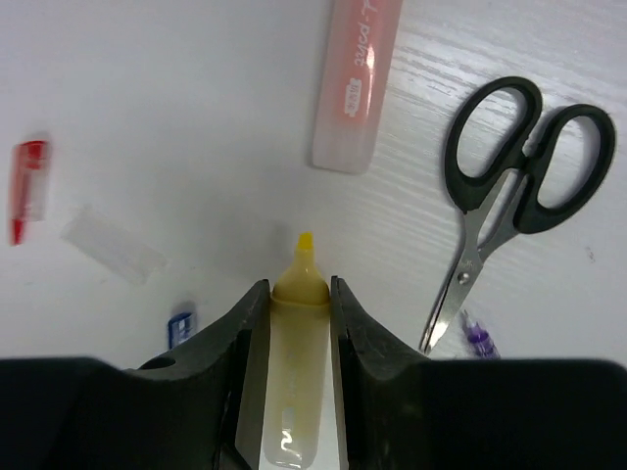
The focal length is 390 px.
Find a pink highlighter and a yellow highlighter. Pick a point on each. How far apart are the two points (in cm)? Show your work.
Pink highlighter: pixel (359, 83), depth ~ 14.0 cm
Yellow highlighter: pixel (300, 363), depth ~ 15.3 cm
Offset in the image plane ~ 10.8 cm
Depth offset = 15.3 - 14.0 = 1.3 cm
Total distance = sqrt(offset in the image plane**2 + depth offset**2) = sqrt(10.8**2 + 1.3**2) = 10.9 cm
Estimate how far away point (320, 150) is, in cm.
15.5
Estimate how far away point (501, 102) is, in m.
0.148
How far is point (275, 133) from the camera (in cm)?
15.7
